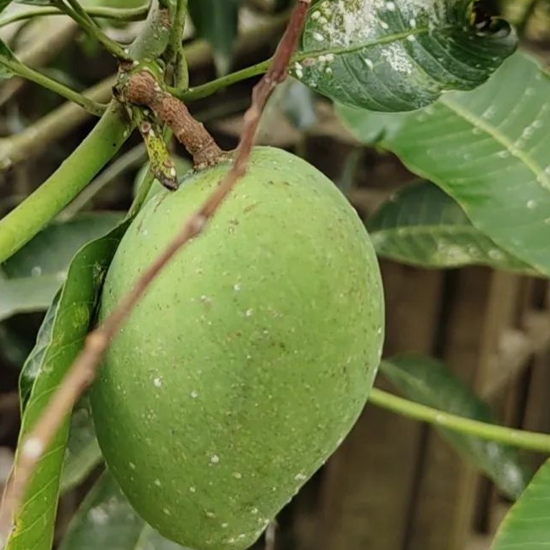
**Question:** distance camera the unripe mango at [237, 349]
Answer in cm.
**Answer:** 29.8 centimeters

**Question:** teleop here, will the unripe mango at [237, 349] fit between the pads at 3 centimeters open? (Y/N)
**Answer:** N

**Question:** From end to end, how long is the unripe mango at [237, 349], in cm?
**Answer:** 10.1 centimeters

